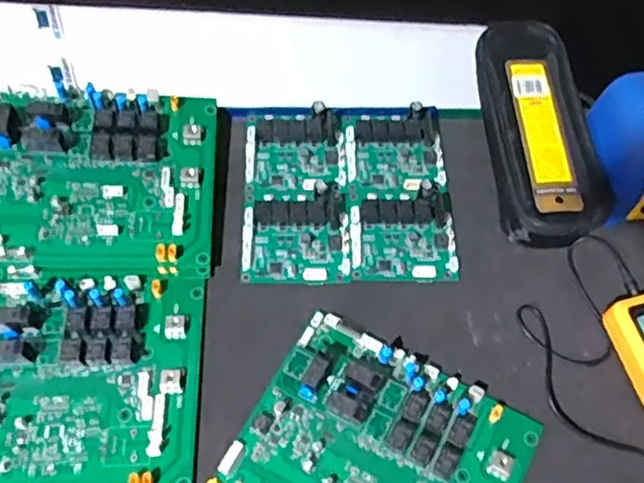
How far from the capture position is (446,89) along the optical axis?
89.4 cm

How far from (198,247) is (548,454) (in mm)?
327

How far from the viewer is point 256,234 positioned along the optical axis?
0.557 metres

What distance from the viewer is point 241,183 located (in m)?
0.582

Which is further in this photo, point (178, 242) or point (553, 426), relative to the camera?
point (178, 242)

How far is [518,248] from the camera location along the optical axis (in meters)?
0.559

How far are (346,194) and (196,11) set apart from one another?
46.2cm

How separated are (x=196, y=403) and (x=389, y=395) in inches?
5.85

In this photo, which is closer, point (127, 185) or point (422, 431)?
point (422, 431)

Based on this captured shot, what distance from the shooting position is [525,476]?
0.463m

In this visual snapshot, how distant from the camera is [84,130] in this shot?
1.835 feet

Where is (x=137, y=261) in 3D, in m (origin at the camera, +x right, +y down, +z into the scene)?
(-0.153, 0.017, 0.532)

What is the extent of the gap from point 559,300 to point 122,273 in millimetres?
371

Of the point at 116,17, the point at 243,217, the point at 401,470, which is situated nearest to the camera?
the point at 401,470

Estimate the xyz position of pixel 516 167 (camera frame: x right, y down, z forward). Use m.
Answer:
(0.174, -0.066, 0.554)

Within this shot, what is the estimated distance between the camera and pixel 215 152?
581 mm

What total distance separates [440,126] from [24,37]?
24.40 inches

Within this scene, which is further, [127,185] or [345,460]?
[127,185]

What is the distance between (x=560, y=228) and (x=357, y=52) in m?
0.487

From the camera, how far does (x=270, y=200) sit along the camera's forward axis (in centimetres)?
56.9

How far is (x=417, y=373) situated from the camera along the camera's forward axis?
0.486m

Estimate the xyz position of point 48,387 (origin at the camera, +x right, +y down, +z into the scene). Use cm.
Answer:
(-20.9, 11.1, 49.3)

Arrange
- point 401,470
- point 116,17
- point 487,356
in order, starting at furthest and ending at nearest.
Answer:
point 116,17 → point 487,356 → point 401,470
